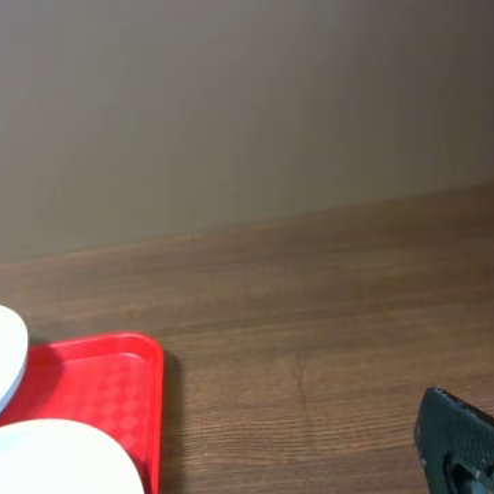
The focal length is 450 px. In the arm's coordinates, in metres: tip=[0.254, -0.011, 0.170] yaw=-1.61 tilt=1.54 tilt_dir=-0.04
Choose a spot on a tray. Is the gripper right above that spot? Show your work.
Tray: pixel (104, 378)
Where the gripper would land: below the image
Error right in the image ~ -0.116 m
Error up in the image ~ 0.224 m
Image right, in the arm's axes = (cos(yaw), sin(yaw)) = (cos(-1.61), sin(-1.61)) = (-0.039, -0.999)
Image up, in the arm's axes = (-sin(yaw), cos(yaw)) = (0.999, -0.039)
Move = error right * image right + error up * image up = -0.116 * (-0.039, -0.999) + 0.224 * (0.999, -0.039) = (0.228, 0.107) m
New position = tip + move = (0.254, -0.011) + (0.228, 0.107) = (0.482, 0.096) m
Distance to move = sqrt(0.228**2 + 0.107**2) = 0.252 m
Lined up (within 0.02 m)? 0.252 >= 0.02, so no
